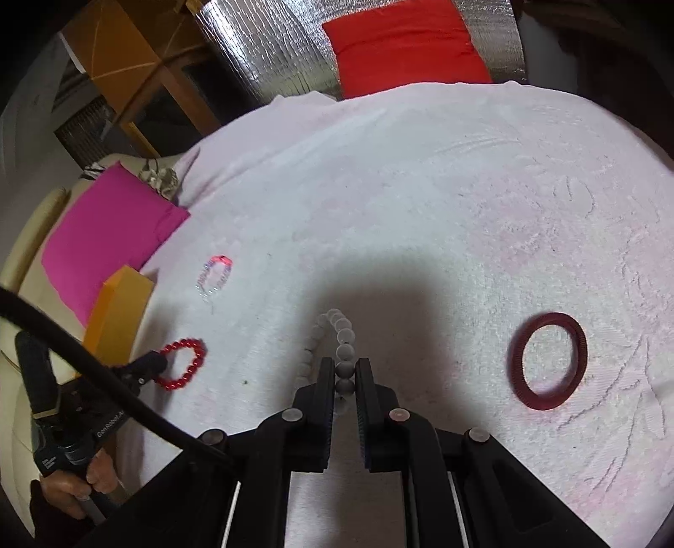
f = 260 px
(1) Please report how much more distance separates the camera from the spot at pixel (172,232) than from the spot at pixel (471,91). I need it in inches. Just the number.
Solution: 6
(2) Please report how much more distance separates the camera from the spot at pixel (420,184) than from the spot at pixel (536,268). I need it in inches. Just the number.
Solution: 3
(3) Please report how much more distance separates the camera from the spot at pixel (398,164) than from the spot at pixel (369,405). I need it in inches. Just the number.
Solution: 6
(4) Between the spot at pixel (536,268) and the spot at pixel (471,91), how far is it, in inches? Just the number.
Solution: 15
